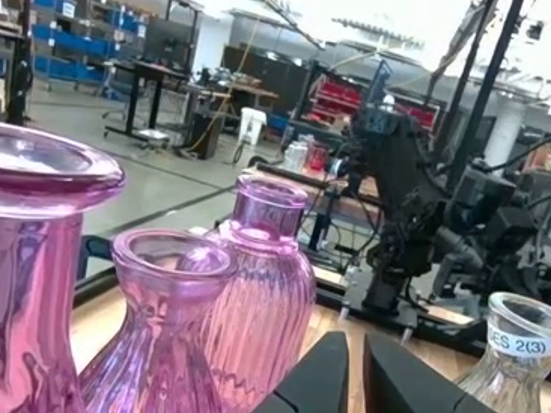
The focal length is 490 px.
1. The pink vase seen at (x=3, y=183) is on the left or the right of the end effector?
left
